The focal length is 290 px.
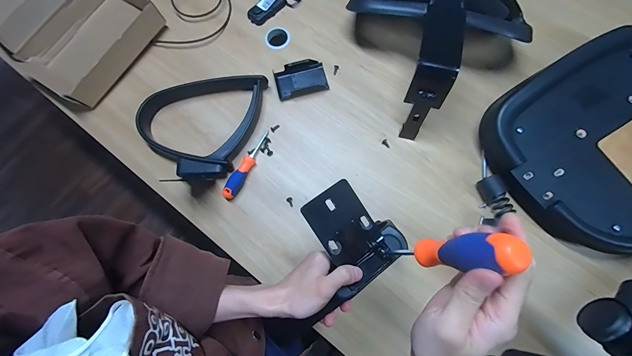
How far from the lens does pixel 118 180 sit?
1.586 metres

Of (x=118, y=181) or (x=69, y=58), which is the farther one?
(x=118, y=181)

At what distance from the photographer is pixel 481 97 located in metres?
0.737

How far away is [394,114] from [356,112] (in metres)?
0.093

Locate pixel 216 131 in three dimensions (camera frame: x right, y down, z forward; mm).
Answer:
(-253, -117, 729)

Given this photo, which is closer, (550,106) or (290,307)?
(290,307)

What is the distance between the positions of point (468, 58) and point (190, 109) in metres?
0.743

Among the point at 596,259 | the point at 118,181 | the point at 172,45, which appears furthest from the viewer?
the point at 118,181

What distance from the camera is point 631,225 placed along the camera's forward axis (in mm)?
552

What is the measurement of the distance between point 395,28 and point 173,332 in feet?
2.637

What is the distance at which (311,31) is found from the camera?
0.796 m

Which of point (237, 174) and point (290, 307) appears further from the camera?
point (237, 174)

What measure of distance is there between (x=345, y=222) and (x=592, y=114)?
62.6 centimetres

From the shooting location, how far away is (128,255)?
1.127 feet

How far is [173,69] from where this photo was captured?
777 mm

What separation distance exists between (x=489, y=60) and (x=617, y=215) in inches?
17.68

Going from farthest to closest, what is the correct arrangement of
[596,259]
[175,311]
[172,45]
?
1. [172,45]
2. [596,259]
3. [175,311]

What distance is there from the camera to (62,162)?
160.5 centimetres

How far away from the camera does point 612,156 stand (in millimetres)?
583

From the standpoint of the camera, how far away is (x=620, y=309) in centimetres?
31.3

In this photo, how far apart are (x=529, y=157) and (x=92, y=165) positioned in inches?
76.13

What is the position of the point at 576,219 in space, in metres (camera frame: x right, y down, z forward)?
(0.519, 0.082, 0.571)

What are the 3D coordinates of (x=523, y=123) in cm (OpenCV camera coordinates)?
(44.2, -11.5, 61.2)
